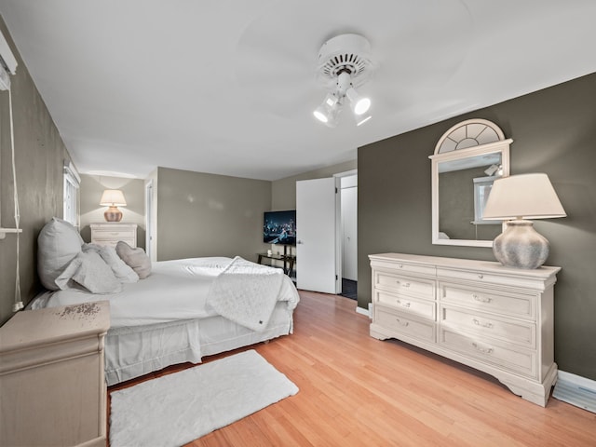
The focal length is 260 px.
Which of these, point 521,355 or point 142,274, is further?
point 142,274

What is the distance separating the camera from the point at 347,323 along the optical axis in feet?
10.4

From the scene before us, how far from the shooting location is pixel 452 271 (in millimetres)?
2180

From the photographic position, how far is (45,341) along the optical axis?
43.4 inches

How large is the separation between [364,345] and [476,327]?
102 centimetres

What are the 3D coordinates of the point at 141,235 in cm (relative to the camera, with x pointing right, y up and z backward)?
(-369, -27, -605)

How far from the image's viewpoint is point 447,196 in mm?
2678

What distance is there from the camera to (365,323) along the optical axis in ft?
10.4

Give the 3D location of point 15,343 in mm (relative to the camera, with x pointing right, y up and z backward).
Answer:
(-1165, -493, -1060)

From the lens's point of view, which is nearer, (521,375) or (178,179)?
(521,375)

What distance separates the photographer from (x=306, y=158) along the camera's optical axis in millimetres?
4285

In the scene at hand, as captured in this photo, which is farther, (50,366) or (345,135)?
(345,135)

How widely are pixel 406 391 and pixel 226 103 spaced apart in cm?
277

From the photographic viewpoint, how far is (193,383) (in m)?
1.94

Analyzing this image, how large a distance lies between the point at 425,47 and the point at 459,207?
1.60 m

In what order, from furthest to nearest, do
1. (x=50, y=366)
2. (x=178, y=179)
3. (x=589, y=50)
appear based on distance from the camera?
(x=178, y=179) → (x=589, y=50) → (x=50, y=366)

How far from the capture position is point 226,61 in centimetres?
174

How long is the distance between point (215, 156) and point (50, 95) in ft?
6.97

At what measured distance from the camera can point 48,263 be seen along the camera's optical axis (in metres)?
1.91

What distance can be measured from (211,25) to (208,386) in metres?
2.36

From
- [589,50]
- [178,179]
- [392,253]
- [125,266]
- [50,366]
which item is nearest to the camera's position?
[50,366]

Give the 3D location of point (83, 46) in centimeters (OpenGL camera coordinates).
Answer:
(-134, 111, -160)

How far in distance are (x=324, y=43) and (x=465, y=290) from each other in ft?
6.89
